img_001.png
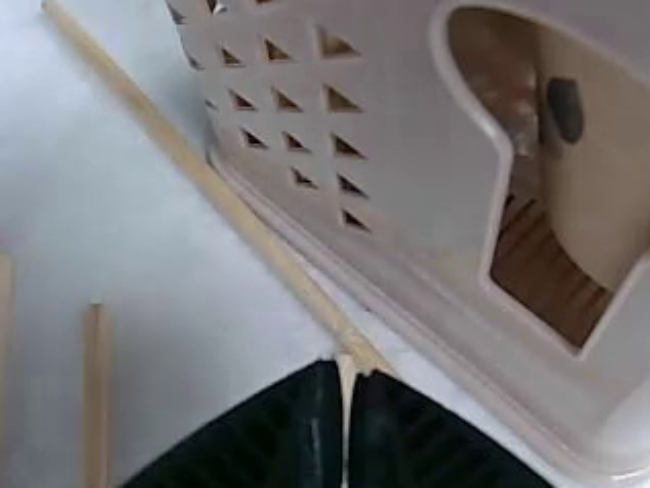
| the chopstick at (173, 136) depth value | 25.2 cm |
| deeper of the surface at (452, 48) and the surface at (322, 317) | the surface at (322, 317) |
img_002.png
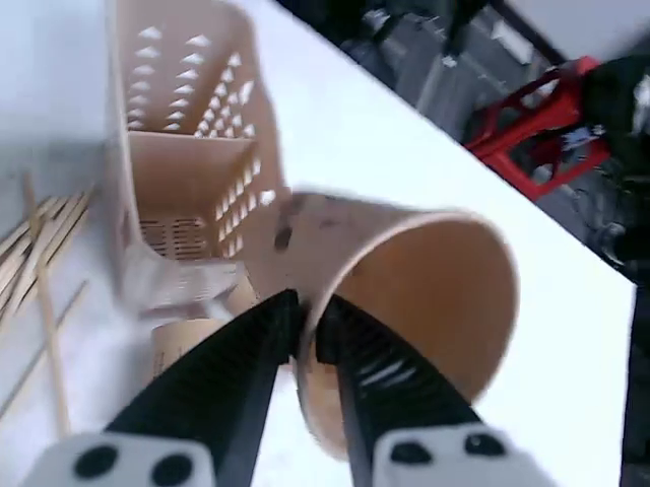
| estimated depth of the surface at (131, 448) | 7.5 cm |
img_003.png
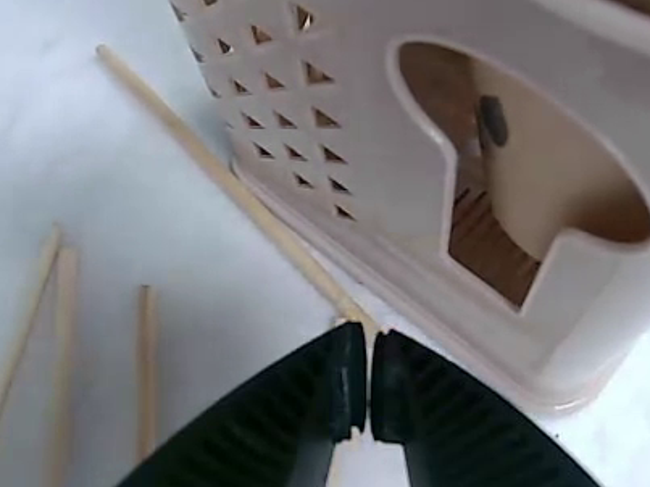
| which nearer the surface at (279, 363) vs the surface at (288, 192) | the surface at (279, 363) |
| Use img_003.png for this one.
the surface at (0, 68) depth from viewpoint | 28.3 cm |
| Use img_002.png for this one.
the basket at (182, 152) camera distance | 26.1 cm |
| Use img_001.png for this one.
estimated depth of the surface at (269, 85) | 17.7 cm |
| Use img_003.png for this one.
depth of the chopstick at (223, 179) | 24.6 cm |
